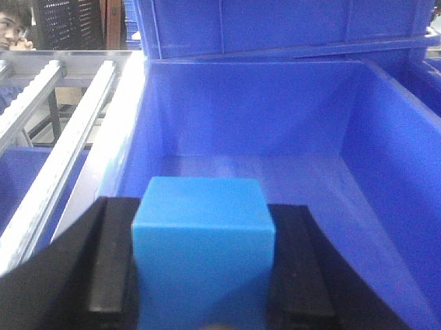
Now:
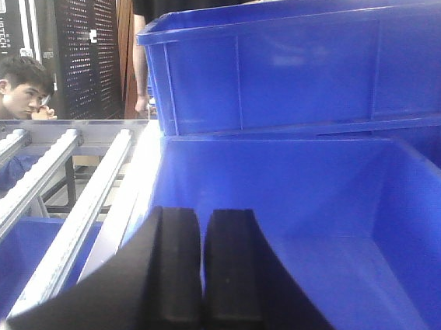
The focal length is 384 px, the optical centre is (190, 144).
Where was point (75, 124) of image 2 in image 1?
[57, 55]
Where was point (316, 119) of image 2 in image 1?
[294, 43]
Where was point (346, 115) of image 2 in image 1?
[322, 39]
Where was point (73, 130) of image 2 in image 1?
[56, 61]
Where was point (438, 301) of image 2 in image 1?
[391, 201]
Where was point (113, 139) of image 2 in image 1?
[97, 70]
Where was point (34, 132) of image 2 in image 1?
[16, 63]
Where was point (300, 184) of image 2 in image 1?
[277, 106]
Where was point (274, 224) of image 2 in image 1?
[252, 144]
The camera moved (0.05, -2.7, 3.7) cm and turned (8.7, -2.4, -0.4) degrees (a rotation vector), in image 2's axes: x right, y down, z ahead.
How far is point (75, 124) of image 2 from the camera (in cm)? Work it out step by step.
Match in image 1: (57, 55)
Lens distortion: small
Without the rotation = (57, 55) rotated by (-8.7, 2.4, 0.4) degrees = (78, 115)
Parallax in y = 115 - 124 = -9 px, too small to triangulate
Estimated depth ≈ 104.9 cm
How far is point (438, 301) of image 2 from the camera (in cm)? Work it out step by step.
Match in image 1: (391, 201)
Lens distortion: small
Without the rotation = (391, 201) rotated by (-8.7, 2.4, 0.4) degrees = (419, 266)
Parallax in y = 266 - 301 = -35 px
Pixels from centre = 266 - 144 = 122 px
Depth = (focal length × move down - pixels from centre × move ahead) / parallax = (384 × (-2.7) - 122 × 3.7) / (-35) = (-1036.8 - 451.4) / (-35) = -1488.2 / (-35) = 42.5 cm
